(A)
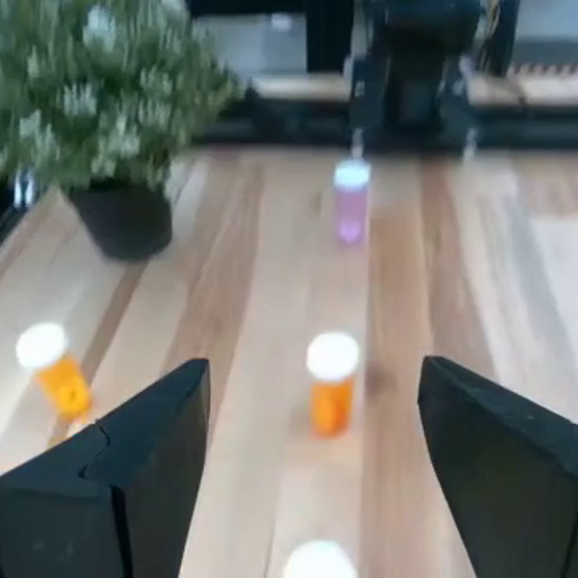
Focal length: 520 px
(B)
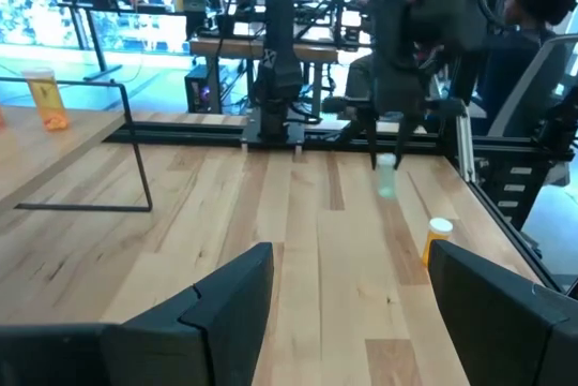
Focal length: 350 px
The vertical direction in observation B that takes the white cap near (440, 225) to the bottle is up.
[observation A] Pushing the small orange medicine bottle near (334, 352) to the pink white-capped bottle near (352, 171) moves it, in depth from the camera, farther
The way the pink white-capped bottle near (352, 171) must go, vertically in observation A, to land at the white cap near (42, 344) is down.
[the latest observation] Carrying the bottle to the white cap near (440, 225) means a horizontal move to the right in the frame.
